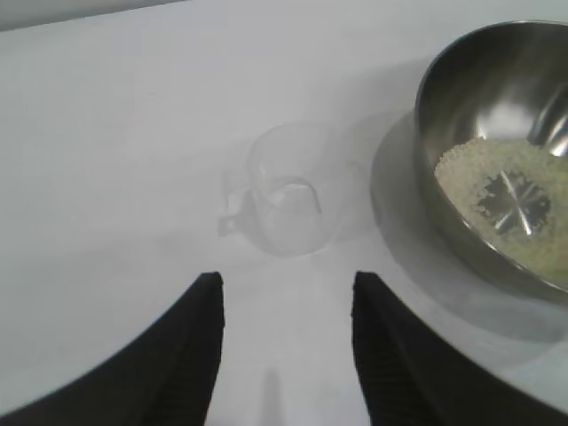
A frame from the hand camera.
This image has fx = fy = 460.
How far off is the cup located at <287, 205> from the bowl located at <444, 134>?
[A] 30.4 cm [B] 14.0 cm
B
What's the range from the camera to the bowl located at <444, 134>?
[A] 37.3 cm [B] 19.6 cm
A
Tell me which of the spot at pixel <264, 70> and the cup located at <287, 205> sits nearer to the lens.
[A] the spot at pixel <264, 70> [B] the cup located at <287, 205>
B
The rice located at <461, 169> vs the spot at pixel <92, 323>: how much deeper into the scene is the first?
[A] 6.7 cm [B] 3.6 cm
A
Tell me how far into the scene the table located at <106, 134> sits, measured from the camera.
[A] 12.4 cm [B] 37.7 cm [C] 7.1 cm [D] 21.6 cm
B
